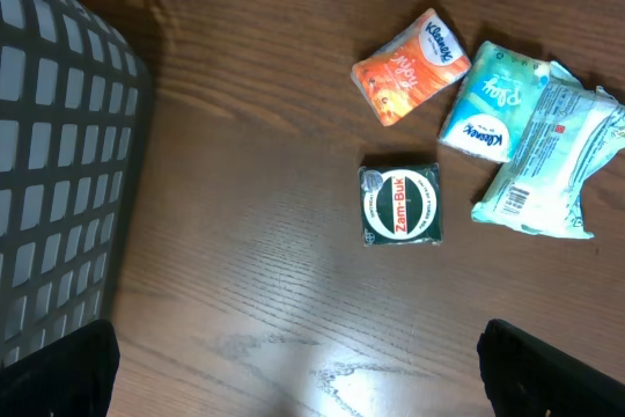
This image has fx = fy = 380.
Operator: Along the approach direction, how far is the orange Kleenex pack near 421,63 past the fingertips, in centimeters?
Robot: Roughly 21.6 centimeters ahead of the tips.
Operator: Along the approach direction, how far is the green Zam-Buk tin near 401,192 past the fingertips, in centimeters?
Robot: Roughly 19.8 centimeters ahead of the tips.
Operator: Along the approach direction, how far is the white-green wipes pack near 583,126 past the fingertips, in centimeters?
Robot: Roughly 18.1 centimeters ahead of the tips.
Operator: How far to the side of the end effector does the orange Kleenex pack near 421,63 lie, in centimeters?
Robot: It comes to 9.1 centimeters right.
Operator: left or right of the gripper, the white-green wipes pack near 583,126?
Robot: Easy: right.
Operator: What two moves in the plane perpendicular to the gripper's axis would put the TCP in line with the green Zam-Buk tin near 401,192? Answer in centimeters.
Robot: Go 8.3 centimeters right and 4.6 centimeters down.
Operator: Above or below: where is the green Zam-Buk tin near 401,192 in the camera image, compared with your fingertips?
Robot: In the camera image, the green Zam-Buk tin near 401,192 is above the fingertips.
